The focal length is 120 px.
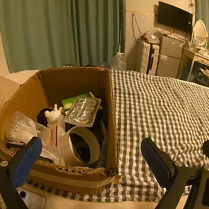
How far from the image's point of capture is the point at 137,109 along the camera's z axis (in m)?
0.408

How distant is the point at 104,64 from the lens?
5.871 feet

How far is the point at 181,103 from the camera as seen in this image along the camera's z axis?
43.5 centimetres

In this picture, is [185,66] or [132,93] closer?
[132,93]

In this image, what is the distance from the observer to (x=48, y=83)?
12.45 inches

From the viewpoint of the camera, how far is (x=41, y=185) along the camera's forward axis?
19.0 centimetres

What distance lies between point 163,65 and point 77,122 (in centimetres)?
178.1

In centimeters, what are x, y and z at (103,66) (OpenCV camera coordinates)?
(-1.0, -57.0, 172.7)

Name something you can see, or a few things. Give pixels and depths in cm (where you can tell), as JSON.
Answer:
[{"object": "check cloth", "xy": [164, 106], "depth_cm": 42.2}, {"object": "box", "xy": [56, 126]}, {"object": "green packet", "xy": [72, 101]}, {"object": "phone", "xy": [31, 200]}]

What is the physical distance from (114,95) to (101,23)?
1784mm

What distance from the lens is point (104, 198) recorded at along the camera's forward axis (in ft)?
0.613

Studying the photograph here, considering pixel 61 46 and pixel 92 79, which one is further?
pixel 61 46

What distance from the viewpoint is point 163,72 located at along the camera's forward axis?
1675 mm

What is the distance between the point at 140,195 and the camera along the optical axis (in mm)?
192

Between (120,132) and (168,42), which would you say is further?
(168,42)

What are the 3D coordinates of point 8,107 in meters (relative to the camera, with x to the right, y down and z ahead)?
(-0.192, 0.006, 0.186)

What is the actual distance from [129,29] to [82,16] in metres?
0.813

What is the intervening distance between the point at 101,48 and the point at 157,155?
212.2 cm
